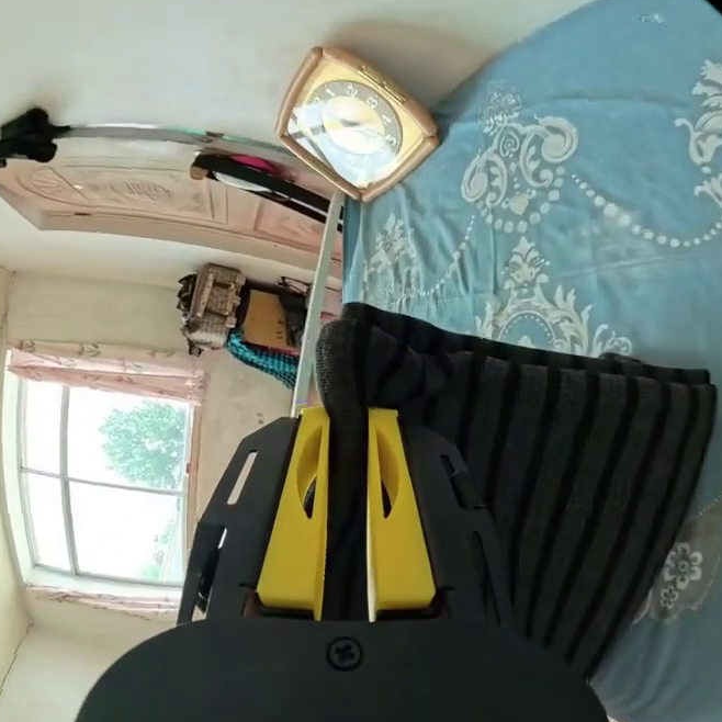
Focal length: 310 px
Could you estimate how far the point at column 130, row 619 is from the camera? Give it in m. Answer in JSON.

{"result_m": 2.06}

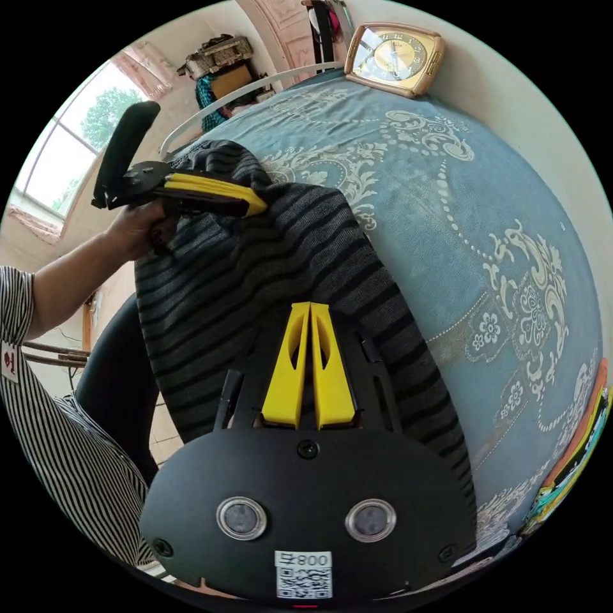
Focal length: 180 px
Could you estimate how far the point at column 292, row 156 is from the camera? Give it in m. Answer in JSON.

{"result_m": 0.27}

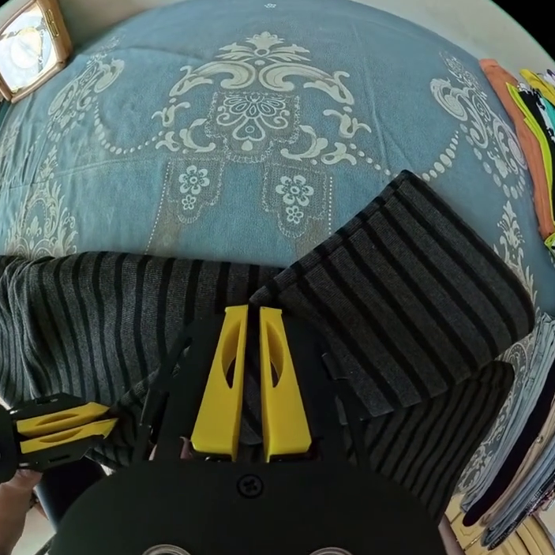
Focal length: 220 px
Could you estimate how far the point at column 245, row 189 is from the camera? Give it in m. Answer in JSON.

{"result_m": 0.24}

